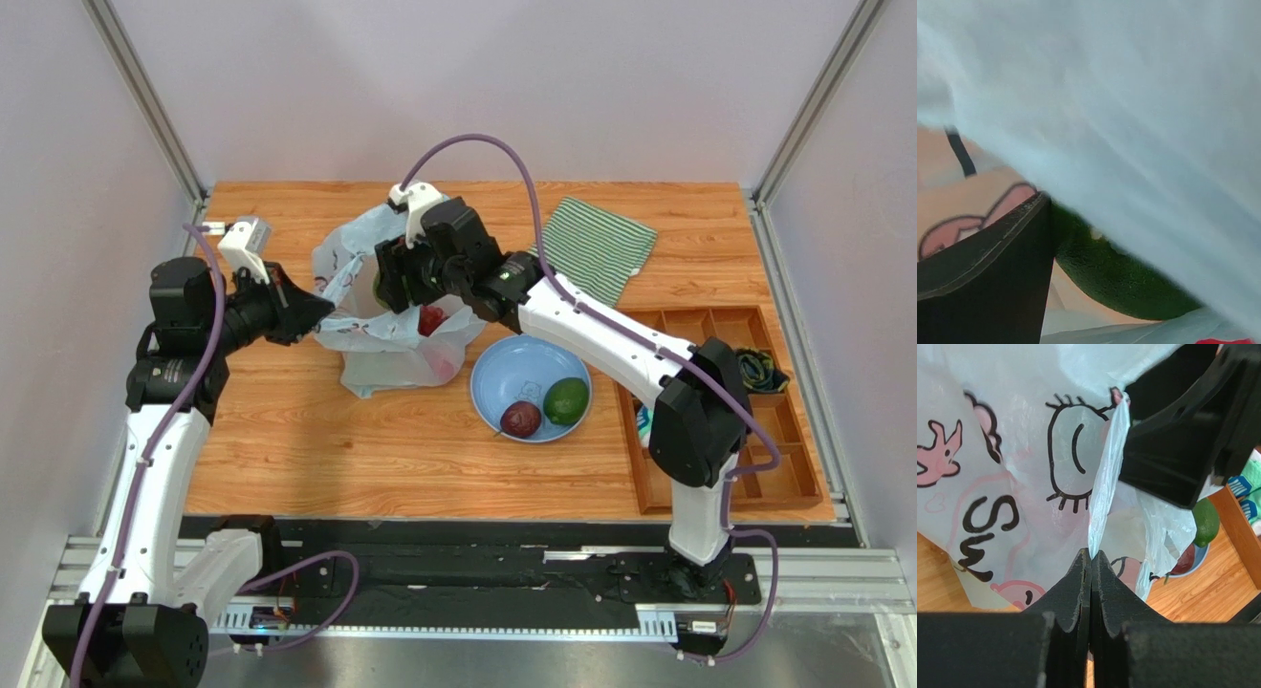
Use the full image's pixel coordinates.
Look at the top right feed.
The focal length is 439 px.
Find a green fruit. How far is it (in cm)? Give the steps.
Pixel: (1114, 267)
Edges: (1055, 236), (1173, 318)
Apparent span = √((1173 - 1055)² + (318 - 236)²) = 144 px
True span ≈ 4.3 cm
Distance from the camera = focal length × true span / apparent span = 439 × 4.3 / 144 = 13.1 cm
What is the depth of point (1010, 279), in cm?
10.1
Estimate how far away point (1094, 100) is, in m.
0.220
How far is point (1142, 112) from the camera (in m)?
0.217
